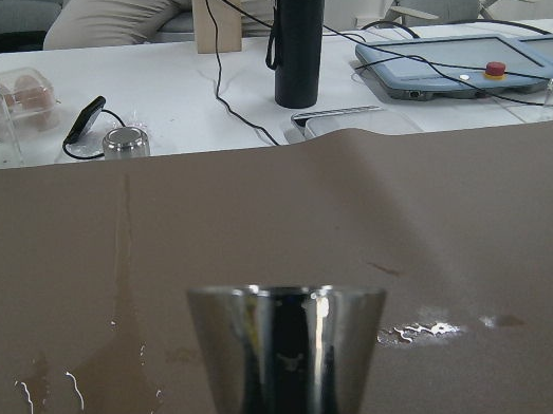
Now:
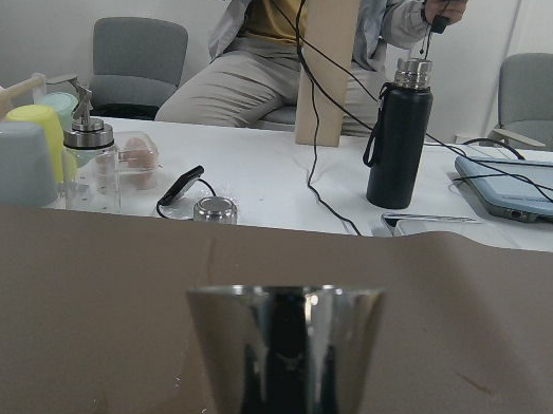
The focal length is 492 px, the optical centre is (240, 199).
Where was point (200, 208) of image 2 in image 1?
[109, 142]
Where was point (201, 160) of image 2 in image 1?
[102, 87]
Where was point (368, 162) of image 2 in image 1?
[271, 65]
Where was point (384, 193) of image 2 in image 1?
[291, 94]
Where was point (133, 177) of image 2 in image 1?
[32, 119]
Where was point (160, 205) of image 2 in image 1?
[66, 144]
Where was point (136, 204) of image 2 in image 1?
[41, 147]
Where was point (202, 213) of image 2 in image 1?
[112, 147]
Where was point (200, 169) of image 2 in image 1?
[101, 99]
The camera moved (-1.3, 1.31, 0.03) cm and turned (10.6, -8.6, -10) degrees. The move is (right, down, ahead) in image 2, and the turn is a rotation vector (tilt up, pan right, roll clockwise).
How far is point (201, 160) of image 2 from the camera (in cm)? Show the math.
Match in image 1: (102, 87)
Lens distortion: small
Without the rotation = (102, 87) rotated by (-10.6, 8.6, 10) degrees = (194, 167)
Parallax in x = 194 - 201 = -7 px, too small to triangulate
Depth by eye ≈ 92.8 cm
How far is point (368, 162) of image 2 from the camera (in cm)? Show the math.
Match in image 1: (271, 65)
Lens distortion: small
Without the rotation = (271, 65) rotated by (-10.6, 8.6, 10) degrees = (359, 171)
Parallax in x = 359 - 368 = -9 px, too small to triangulate
Depth by eye ≈ 79.0 cm
